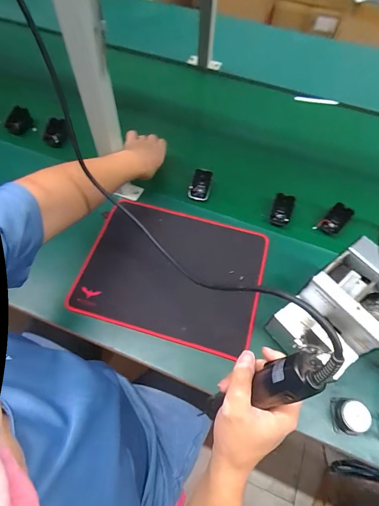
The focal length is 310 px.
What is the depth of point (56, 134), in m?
0.693
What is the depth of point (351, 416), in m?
0.463
